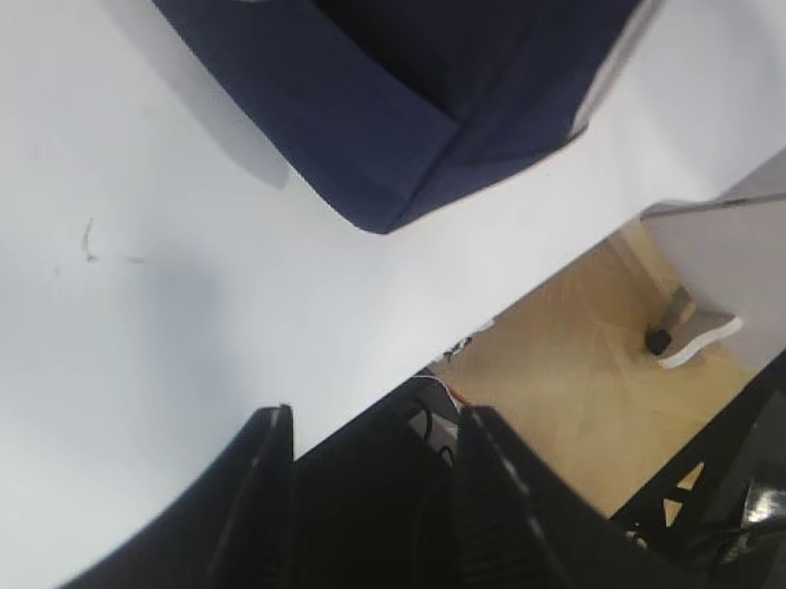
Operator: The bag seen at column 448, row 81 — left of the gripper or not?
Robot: No.
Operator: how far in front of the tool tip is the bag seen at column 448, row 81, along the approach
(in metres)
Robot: 0.122 metres.
